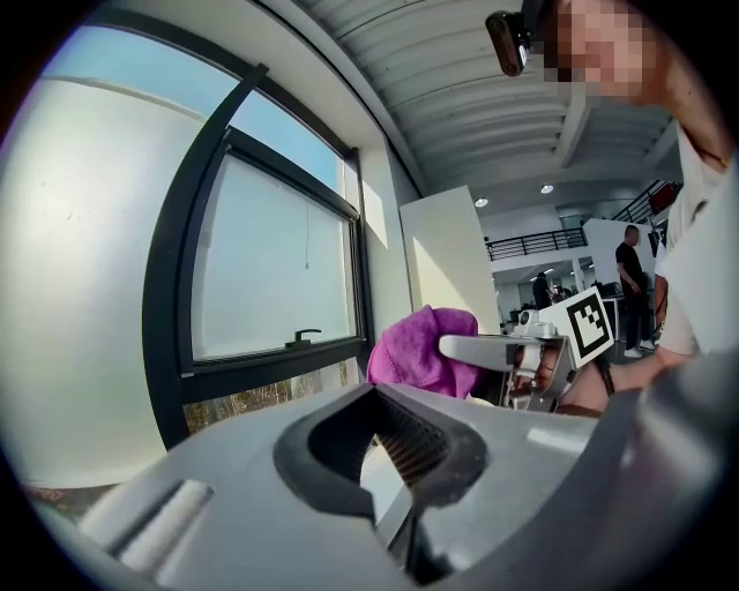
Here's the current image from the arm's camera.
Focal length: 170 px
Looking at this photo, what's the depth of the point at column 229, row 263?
0.489 m
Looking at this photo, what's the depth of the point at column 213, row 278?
0.438 m
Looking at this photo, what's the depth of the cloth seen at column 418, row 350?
0.176 m
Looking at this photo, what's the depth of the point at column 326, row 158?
1.033 m
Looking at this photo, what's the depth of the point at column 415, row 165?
1.529 m
